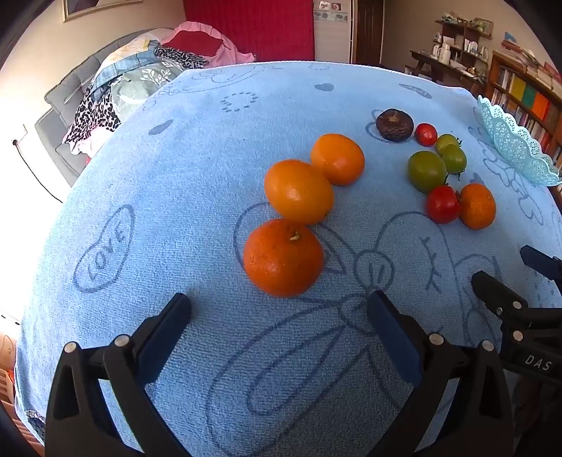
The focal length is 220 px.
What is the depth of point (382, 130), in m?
0.184
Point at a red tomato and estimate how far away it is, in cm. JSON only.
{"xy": [442, 205], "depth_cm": 12.1}
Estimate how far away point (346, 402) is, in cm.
7.8
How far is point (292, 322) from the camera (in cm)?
10.3
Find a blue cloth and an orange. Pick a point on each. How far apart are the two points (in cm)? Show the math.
Blue cloth: at (262, 375), depth ≈ 8.8 cm
Orange: at (283, 254), depth ≈ 9.1 cm
Offset in the image plane ≈ 6.0 cm
Depth offset = 9.1 − 8.8 = 0.3 cm
Distance = √(offset in the image plane² + depth offset²) = √(6.0² + 0.3²) = 6.0 cm
